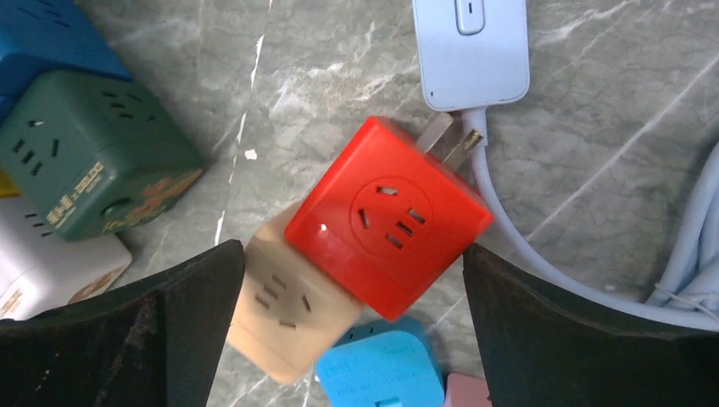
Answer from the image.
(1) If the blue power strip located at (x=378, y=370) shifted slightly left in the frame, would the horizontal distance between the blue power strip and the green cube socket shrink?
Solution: yes
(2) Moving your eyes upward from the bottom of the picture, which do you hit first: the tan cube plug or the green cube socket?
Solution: the tan cube plug
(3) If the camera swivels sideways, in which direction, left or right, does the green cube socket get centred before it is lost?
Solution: left
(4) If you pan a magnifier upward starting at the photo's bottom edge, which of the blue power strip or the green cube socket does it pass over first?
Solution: the blue power strip
